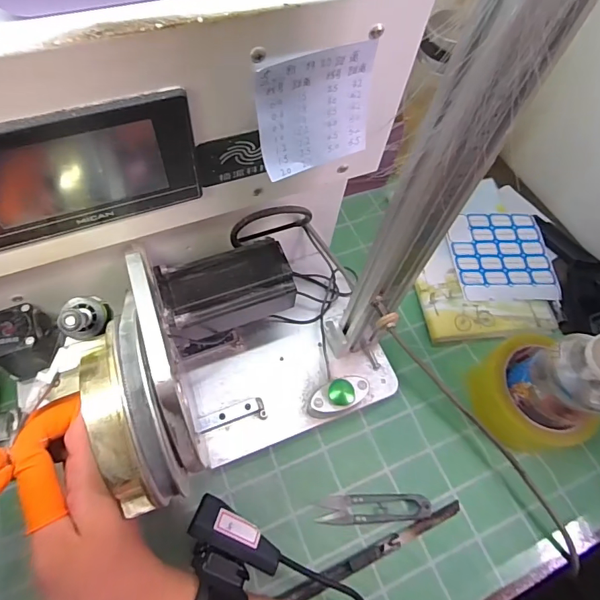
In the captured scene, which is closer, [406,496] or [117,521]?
[117,521]

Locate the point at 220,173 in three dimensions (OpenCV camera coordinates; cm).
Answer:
(-5.2, -8.3, 27.5)

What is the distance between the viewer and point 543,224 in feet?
1.868

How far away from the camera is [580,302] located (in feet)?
1.675

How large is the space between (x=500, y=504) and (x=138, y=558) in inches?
12.51

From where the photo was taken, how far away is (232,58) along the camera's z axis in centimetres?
20.7

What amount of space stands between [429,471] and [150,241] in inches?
13.11

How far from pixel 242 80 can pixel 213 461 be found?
1.057 feet

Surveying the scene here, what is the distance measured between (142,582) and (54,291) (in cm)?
23.2

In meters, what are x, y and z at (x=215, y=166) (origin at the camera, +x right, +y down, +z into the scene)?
(-0.054, -0.085, 0.269)

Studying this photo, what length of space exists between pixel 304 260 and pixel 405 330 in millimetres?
136

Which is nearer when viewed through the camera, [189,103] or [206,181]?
[189,103]

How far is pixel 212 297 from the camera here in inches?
14.39

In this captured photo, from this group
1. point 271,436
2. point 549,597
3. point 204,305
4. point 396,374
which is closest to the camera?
point 204,305

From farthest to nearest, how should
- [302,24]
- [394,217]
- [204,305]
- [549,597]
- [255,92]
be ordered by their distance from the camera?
1. [549,597]
2. [204,305]
3. [394,217]
4. [255,92]
5. [302,24]

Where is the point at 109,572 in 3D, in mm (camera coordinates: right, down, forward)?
(-112, 156, 275)

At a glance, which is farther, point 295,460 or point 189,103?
point 295,460

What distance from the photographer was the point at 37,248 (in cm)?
27.0

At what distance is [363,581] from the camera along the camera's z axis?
15.82 inches

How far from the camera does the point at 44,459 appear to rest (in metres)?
0.281

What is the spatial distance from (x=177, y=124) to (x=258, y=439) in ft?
0.974

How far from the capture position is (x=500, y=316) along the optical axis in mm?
506

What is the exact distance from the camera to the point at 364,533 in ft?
1.373
